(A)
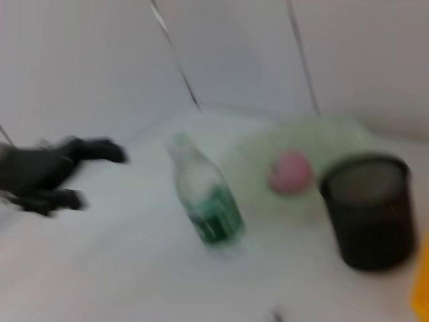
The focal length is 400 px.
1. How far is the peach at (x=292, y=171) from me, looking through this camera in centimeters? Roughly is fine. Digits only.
54
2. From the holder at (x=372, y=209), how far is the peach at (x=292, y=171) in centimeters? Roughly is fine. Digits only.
17
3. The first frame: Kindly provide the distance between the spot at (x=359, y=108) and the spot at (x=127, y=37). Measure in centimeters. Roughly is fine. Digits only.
54
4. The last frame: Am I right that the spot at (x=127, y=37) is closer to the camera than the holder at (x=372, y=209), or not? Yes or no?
No.
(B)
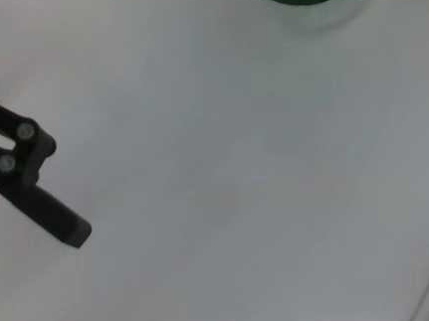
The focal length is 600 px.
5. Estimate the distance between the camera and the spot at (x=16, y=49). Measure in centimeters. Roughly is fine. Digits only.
32
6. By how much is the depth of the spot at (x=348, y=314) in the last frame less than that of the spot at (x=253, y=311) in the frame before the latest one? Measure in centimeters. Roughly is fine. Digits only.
17
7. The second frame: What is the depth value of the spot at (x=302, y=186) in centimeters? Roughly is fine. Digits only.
26
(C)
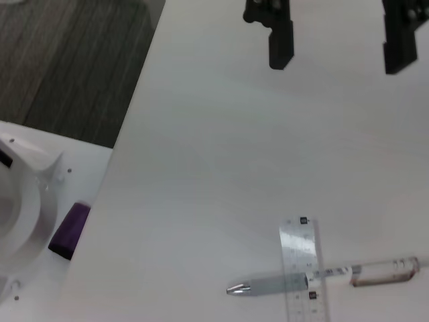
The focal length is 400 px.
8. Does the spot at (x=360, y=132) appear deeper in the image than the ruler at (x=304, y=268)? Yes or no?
Yes.
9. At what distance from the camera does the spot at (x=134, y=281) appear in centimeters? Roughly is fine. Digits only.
28
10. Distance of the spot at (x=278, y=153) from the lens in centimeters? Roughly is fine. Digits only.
32
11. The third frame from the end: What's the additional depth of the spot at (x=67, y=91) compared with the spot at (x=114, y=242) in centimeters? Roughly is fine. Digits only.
28
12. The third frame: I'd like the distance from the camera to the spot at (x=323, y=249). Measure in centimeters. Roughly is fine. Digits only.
29
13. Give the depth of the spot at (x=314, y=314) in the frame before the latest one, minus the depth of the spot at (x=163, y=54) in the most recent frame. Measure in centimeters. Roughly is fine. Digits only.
-11
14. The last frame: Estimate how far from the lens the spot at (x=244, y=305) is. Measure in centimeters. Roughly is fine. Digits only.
28
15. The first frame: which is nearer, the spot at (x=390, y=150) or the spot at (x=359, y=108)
spot at (x=390, y=150)
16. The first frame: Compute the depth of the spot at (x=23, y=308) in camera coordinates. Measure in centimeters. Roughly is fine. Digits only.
54
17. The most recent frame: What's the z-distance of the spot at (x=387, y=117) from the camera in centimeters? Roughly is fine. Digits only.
34
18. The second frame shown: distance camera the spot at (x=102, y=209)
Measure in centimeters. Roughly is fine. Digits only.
29
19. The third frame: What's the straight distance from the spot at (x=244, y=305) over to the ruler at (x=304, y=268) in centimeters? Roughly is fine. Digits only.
5
